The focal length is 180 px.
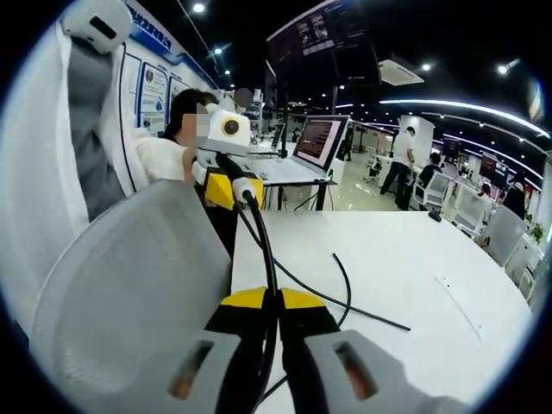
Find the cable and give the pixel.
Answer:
(266, 250)

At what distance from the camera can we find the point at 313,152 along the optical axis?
2.395ft

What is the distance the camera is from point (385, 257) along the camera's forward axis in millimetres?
468

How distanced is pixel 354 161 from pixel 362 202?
2.459 metres

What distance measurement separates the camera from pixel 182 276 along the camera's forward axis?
263 millimetres

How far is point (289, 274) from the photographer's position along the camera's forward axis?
15.92 inches

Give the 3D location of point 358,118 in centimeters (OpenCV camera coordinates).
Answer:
(246.9, -268.2, 461.4)

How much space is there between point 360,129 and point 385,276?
542.8 cm

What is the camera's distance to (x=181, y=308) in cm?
22.9

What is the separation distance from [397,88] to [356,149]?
234.4cm

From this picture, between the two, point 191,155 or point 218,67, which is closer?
point 191,155

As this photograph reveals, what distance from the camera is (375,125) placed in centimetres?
455.9

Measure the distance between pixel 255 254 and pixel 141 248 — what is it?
30.2 cm

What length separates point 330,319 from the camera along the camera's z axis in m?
0.073

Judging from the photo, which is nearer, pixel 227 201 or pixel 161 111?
pixel 227 201

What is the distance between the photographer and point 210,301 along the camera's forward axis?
30.5cm

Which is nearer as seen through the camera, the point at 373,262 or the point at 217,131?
the point at 217,131

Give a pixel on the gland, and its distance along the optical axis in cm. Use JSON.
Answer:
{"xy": [243, 189], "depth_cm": 17.0}

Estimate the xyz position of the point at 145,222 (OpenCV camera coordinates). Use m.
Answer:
(-0.198, 0.022, 0.221)
